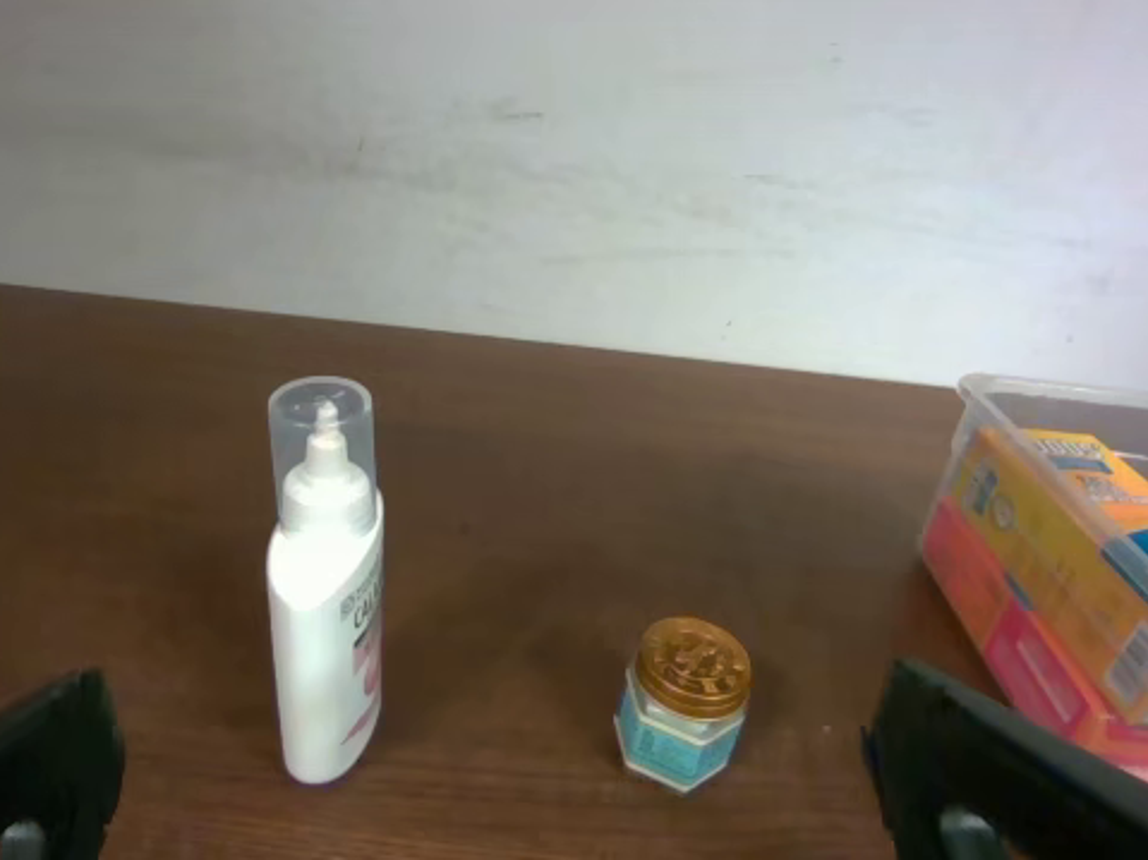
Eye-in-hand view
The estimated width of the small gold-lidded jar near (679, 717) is 4.0 cm.
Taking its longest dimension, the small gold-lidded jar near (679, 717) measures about 6.0 cm.
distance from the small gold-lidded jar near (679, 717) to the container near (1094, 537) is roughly 17.9 cm
